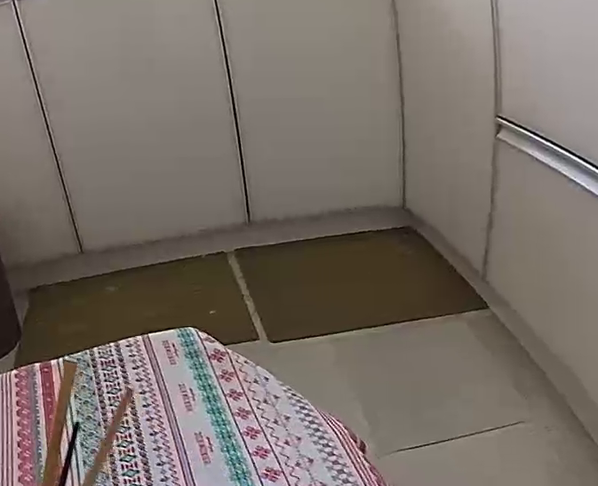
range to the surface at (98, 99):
110 centimeters
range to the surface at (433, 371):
96 centimeters
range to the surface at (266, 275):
128 centimeters
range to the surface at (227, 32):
112 centimeters
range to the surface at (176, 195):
125 centimeters
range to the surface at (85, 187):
117 centimeters
